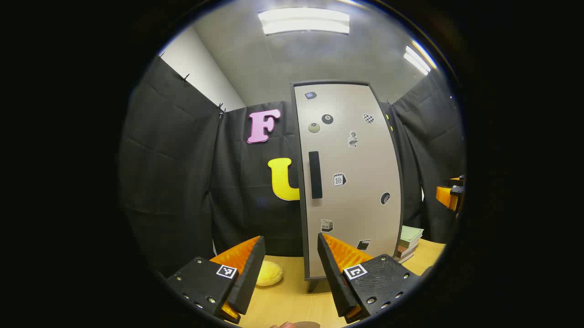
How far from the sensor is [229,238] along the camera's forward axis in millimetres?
1003

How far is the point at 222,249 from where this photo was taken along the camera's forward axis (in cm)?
98.1

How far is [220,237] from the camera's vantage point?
3.309 feet
